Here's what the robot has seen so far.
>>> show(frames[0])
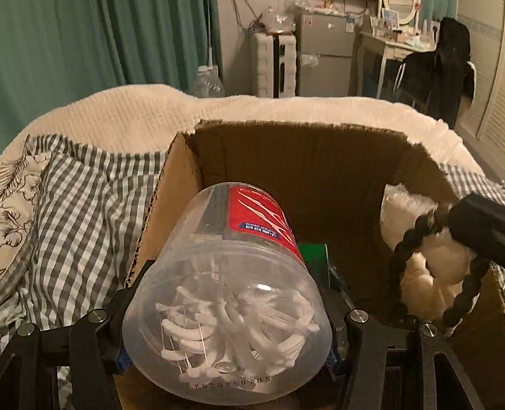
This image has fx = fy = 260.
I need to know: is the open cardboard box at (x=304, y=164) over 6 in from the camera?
yep
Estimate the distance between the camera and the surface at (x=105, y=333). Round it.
3 in
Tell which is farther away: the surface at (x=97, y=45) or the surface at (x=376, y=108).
the surface at (x=97, y=45)
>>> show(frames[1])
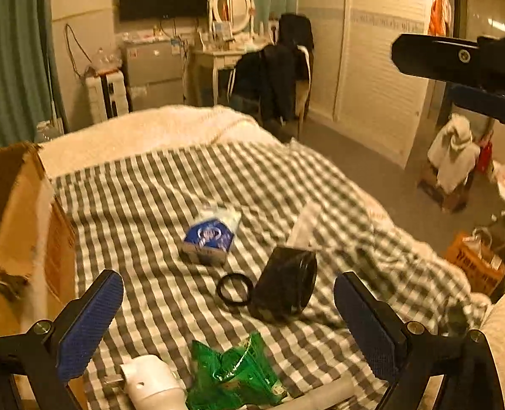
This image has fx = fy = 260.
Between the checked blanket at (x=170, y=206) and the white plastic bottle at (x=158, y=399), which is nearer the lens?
the white plastic bottle
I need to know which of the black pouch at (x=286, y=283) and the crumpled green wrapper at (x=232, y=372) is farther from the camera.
the black pouch
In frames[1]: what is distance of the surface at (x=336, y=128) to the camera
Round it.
93 in
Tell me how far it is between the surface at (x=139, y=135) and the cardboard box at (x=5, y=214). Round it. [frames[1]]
17 in
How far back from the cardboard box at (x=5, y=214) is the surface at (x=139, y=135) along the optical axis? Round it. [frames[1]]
15 in
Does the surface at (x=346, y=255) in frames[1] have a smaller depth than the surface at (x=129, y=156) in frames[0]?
yep
